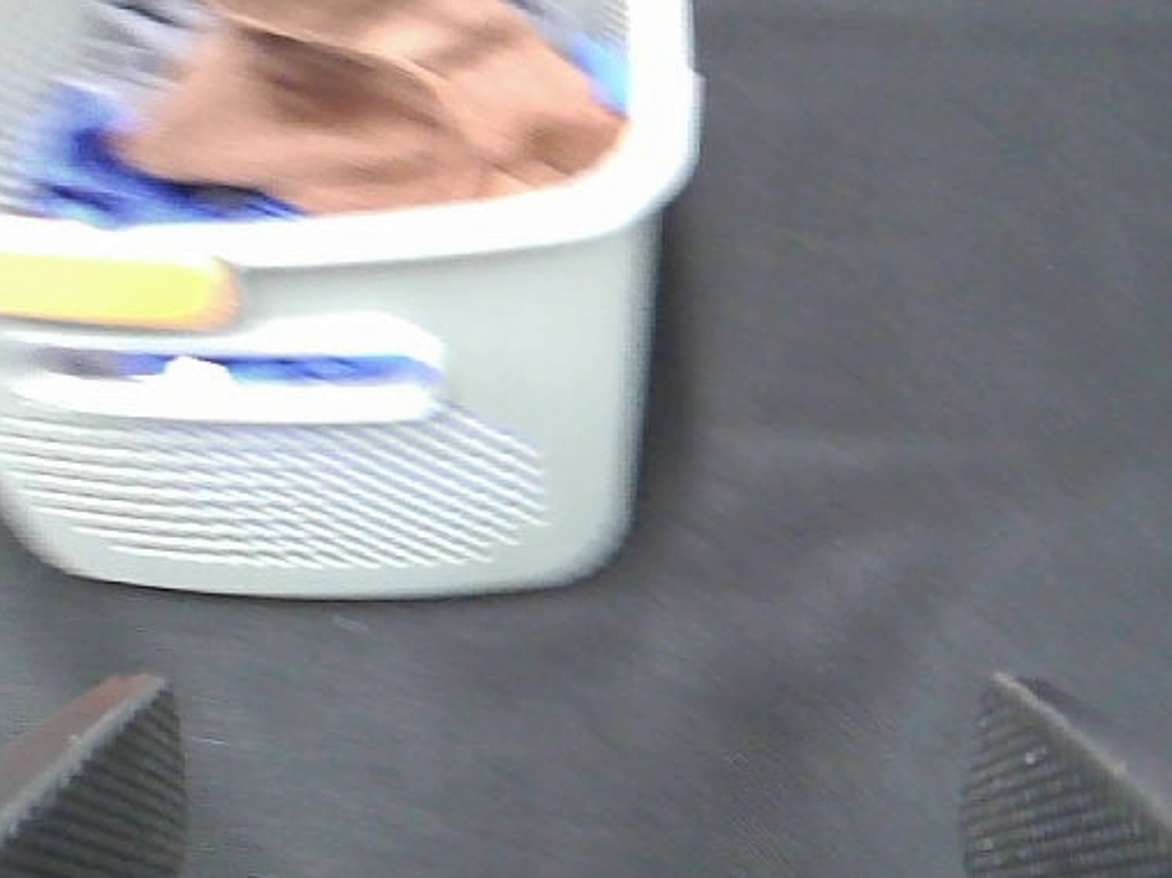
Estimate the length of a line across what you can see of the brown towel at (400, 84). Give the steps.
Actual span ≈ 19.1 cm
Edges: (158, 84), (589, 84)
Span in pixels = 589 - 158 = 431 px
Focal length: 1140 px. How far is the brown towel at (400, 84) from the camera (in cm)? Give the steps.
Distance = focal length * actual span / span in pixels = 1140 * 19.1 / 431 = 50.5 cm
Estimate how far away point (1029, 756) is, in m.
0.106
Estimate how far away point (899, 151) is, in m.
0.613
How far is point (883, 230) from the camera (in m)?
0.575
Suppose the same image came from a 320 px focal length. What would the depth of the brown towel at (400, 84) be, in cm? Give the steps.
Distance = focal length * actual span / span in pixels = 320 * 19.1 / 431 = 14.2 cm
